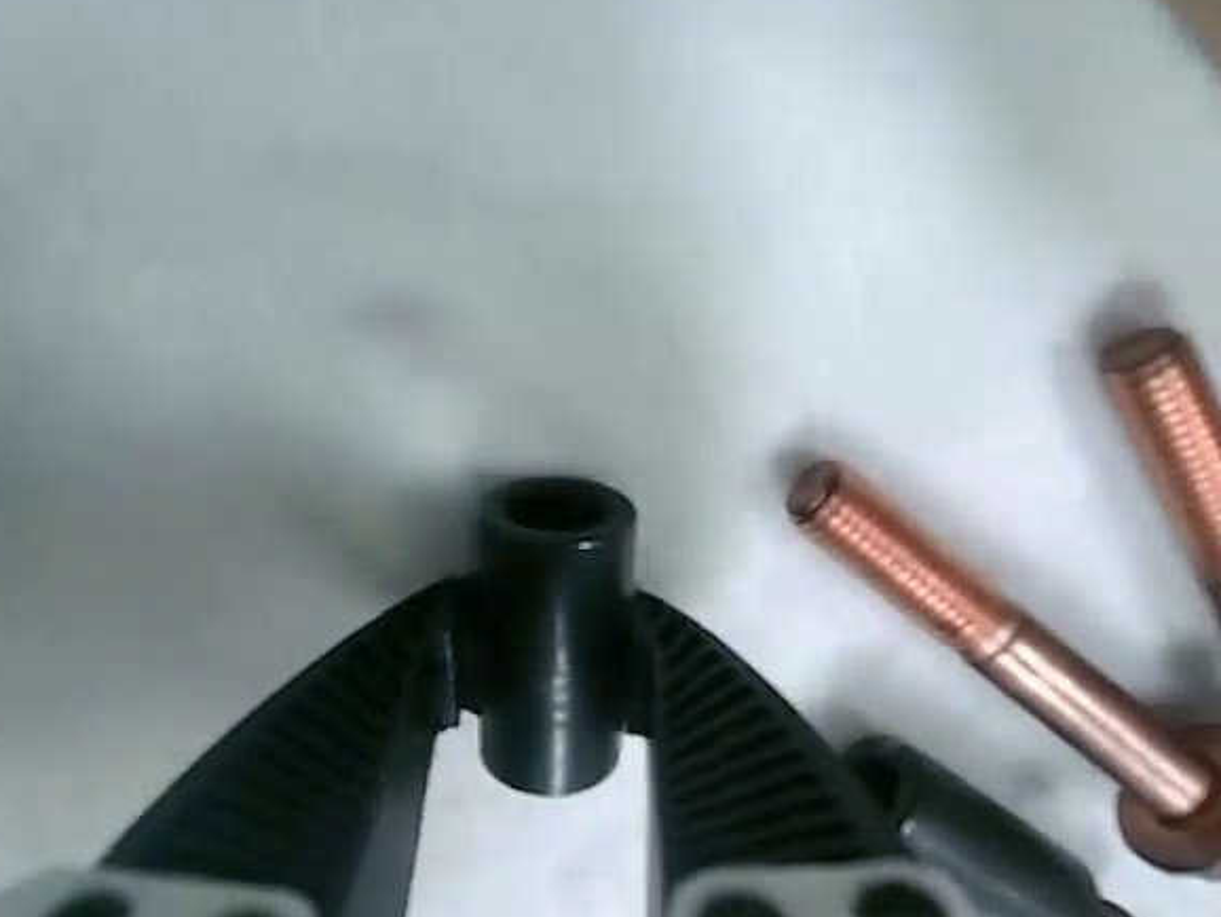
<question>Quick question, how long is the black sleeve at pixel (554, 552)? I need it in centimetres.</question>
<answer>4.1 centimetres</answer>
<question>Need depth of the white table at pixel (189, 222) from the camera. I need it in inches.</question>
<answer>3.9 inches</answer>
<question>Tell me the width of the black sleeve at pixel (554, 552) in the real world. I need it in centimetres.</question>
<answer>1.7 centimetres</answer>
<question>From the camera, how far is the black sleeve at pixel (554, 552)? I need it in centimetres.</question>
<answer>11.2 centimetres</answer>
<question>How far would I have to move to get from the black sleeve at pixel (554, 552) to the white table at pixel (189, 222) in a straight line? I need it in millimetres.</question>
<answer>53 millimetres</answer>
